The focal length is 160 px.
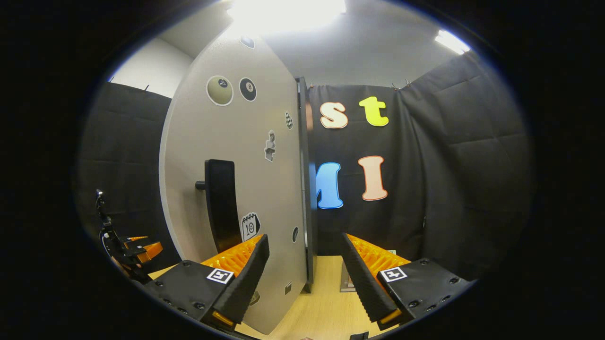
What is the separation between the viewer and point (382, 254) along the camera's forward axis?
90 mm

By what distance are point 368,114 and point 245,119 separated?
0.909 meters

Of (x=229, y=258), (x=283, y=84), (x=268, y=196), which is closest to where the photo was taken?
(x=229, y=258)

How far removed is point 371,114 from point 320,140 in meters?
0.420

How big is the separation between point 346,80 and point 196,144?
1.220m

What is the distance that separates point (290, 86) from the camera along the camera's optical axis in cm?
37.5

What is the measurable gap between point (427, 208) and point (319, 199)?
65.1cm

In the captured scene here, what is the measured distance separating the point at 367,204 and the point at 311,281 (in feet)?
1.863

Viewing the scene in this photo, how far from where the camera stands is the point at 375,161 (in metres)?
0.814

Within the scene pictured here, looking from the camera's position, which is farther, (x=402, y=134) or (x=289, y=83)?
(x=402, y=134)

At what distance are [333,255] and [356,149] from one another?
752 mm

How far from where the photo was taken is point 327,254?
79.2 cm

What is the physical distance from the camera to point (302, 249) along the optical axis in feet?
1.260

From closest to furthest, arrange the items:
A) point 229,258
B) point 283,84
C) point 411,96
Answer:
1. point 229,258
2. point 283,84
3. point 411,96

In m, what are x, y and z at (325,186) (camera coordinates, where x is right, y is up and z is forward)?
(0.129, -0.087, 0.847)

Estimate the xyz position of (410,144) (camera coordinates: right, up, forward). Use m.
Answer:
(0.662, 0.200, 0.726)

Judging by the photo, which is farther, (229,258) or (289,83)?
(289,83)

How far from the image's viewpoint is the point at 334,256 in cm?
74.5

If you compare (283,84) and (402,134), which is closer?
(283,84)

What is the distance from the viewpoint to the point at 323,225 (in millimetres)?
819

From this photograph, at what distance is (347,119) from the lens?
885 millimetres

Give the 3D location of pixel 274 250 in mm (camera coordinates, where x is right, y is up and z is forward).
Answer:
(-58, -179, 262)

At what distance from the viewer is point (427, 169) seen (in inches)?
24.38
